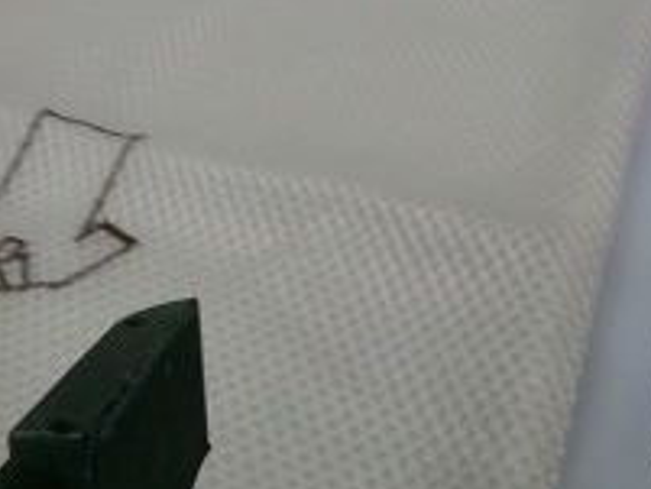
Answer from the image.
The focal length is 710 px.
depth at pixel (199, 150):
0.211 m
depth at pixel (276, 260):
0.181 m
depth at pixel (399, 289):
0.171 m
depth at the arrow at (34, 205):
0.203 m
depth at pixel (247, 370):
0.161 m
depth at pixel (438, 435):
0.146 m
